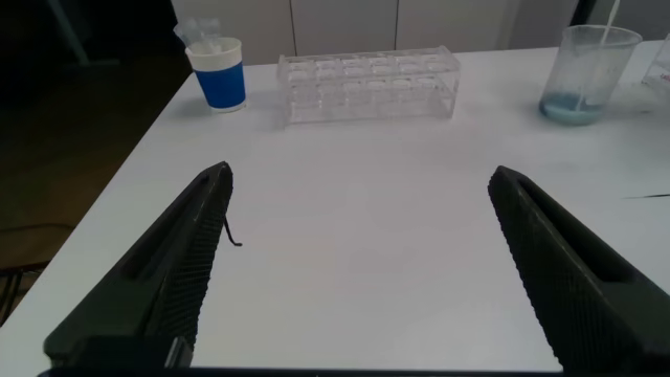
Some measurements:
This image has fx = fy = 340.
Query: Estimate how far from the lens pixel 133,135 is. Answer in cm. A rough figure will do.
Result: Roughly 196 cm.
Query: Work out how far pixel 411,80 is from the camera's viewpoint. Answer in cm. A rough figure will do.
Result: Close to 45 cm.
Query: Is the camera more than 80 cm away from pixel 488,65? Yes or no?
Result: No.
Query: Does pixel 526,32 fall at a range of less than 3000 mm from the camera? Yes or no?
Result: Yes.
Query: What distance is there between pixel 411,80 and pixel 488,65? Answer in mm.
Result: Best guess: 238 mm.
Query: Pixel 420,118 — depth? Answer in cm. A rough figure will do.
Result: About 47 cm from the camera.
